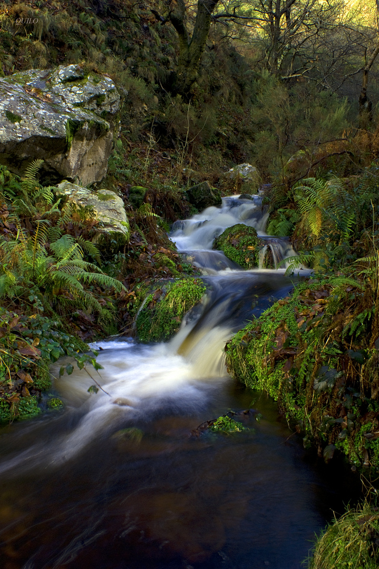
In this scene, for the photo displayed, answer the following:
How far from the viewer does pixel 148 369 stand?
511 centimetres

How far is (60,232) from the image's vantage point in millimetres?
6176

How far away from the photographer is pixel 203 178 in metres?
13.3

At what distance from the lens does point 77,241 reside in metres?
6.43

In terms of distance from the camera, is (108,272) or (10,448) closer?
(10,448)

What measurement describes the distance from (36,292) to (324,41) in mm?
16309

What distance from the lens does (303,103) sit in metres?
15.4

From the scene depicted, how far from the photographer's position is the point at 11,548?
7.83 ft

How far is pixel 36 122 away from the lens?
7.02m

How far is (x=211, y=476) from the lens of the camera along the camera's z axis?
303 cm

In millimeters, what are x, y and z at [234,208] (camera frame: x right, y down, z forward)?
(1299, -2193, 11086)

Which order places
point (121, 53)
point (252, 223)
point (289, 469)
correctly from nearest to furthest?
1. point (289, 469)
2. point (252, 223)
3. point (121, 53)

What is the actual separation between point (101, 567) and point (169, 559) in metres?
0.40

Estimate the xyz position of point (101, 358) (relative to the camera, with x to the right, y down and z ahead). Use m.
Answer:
(-1.20, 1.01, 5.21)

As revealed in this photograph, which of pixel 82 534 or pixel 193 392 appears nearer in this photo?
pixel 82 534

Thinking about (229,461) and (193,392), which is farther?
(193,392)

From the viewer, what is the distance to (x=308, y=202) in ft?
23.0

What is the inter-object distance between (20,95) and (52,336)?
538 centimetres

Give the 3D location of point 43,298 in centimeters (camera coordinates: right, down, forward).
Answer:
(-190, 19, 498)

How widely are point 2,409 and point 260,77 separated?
71.1ft

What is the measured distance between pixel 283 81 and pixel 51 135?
1489 centimetres

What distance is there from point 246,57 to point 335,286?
940 inches

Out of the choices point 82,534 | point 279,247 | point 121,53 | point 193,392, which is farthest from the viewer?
point 121,53
